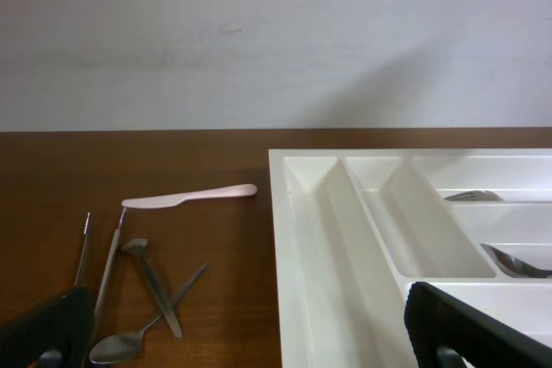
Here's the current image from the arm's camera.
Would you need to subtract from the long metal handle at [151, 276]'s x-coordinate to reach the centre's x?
no
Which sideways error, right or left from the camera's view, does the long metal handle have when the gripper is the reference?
left
